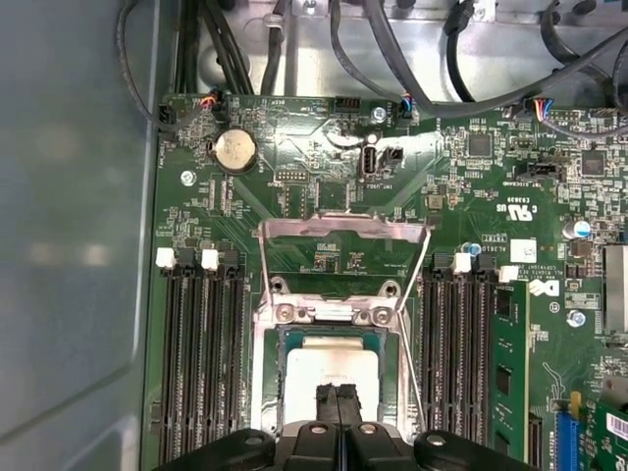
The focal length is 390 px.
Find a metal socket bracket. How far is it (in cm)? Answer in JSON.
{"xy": [334, 312], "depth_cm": 18.6}
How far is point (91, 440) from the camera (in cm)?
15.0
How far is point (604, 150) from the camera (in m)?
0.197
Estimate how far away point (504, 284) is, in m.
0.177
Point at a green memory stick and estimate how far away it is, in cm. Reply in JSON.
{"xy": [505, 364], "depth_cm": 17.3}
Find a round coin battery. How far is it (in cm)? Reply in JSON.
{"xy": [236, 149], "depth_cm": 19.0}
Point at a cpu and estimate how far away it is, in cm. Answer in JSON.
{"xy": [329, 366], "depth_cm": 18.1}
